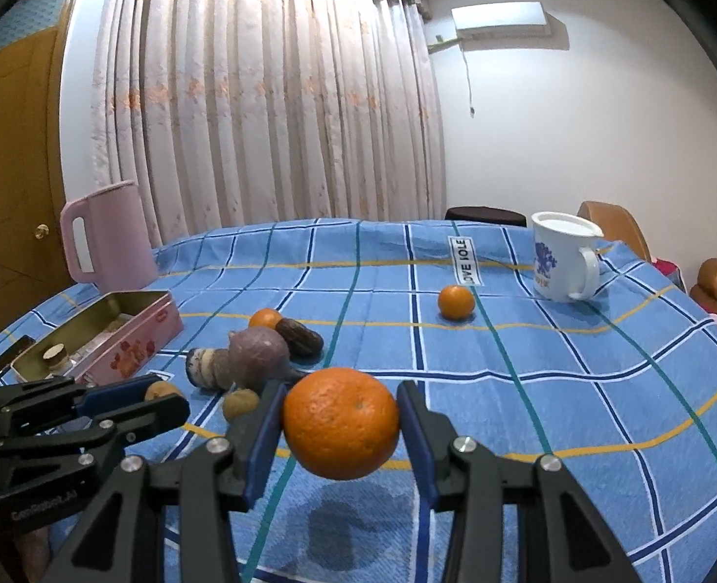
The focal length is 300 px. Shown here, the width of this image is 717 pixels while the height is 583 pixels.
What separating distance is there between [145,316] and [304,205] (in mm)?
1362

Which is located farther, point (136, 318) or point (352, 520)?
point (136, 318)

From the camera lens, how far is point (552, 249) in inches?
11.75

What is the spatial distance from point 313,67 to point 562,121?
1.878 metres

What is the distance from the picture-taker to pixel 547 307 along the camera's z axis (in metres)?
0.305

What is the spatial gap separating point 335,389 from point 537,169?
8.569ft

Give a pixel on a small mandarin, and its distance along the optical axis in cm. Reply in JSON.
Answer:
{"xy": [455, 301], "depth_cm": 28.9}

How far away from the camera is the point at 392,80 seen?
1766 millimetres

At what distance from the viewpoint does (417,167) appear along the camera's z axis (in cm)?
216.9

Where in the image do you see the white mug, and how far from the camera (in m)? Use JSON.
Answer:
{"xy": [564, 256], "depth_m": 0.289}

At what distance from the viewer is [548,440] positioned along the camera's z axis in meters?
0.139

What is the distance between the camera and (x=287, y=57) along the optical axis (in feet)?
3.844

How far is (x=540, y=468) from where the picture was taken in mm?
62

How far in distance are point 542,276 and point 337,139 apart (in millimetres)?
1489

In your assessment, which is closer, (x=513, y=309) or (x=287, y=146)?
(x=513, y=309)

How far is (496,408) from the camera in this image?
173 millimetres

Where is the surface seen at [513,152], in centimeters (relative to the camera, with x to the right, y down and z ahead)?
(129.2, -116.2, 206.0)

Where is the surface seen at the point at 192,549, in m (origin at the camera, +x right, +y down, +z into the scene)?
(-0.032, 0.050, 0.035)
